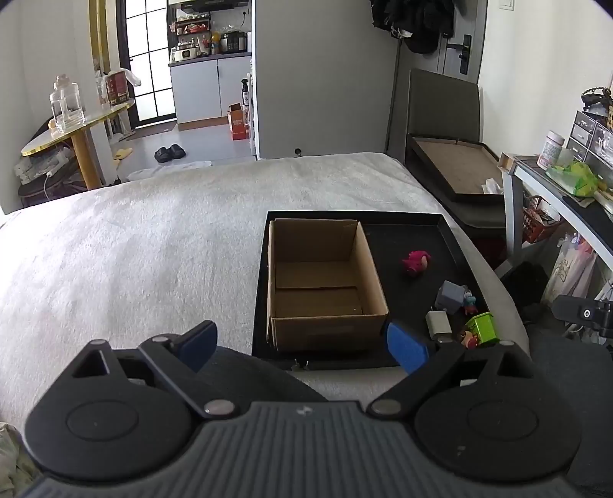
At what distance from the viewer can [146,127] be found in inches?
98.05

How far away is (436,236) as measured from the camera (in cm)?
54.4

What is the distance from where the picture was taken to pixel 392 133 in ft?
5.394

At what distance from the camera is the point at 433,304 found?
1.401 feet

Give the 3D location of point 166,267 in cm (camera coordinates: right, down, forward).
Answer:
(-24.4, 2.2, 47.1)

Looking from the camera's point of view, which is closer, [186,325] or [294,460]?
[294,460]

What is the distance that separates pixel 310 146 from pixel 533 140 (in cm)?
124.7

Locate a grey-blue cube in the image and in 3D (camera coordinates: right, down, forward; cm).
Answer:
[450,297], at (22.5, 6.4, 39.0)

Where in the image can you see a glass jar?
(67, 104)

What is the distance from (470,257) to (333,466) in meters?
0.566

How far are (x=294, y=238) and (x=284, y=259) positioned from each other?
46mm

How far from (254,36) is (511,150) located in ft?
4.243

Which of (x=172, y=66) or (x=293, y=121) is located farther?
(x=172, y=66)

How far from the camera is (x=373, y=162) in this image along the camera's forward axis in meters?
0.795

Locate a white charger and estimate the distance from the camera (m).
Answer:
[439,324], 0.379 m

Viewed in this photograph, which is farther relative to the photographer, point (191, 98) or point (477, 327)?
point (191, 98)

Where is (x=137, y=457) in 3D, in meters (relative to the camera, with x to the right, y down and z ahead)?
(-0.032, 0.040, 0.038)

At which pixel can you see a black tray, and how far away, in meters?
(406, 226), 0.562 meters

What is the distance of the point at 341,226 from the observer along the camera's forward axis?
1.432 ft

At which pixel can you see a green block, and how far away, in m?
(483,328), 0.346 m

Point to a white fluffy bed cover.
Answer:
[153, 238]

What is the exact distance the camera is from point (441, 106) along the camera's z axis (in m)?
0.826

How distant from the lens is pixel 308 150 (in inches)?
65.17
